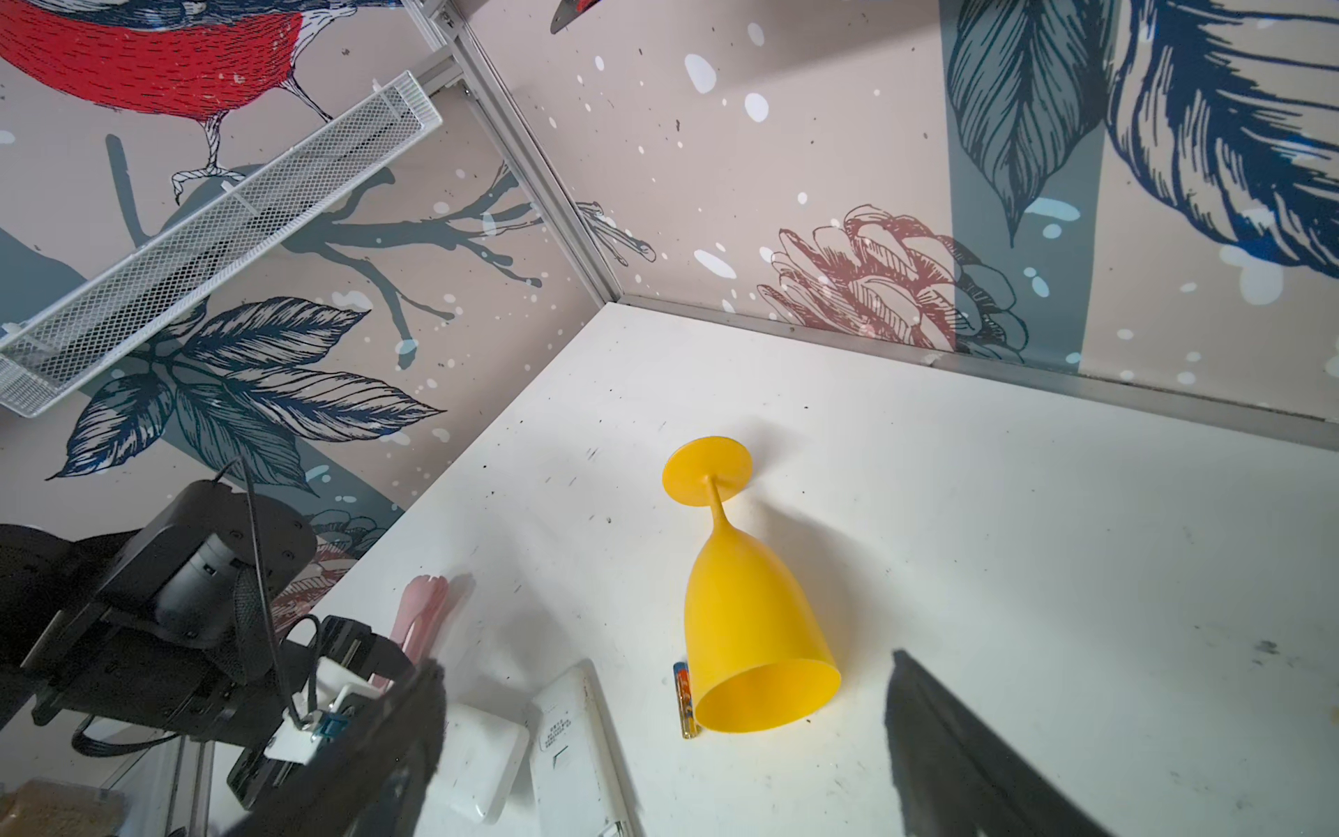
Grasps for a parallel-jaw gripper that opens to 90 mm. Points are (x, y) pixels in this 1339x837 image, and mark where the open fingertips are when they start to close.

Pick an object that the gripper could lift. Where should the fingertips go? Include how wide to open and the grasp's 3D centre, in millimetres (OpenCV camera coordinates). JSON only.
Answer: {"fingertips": [[683, 593], [803, 559]], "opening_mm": 84, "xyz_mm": [48, 102, 309]}

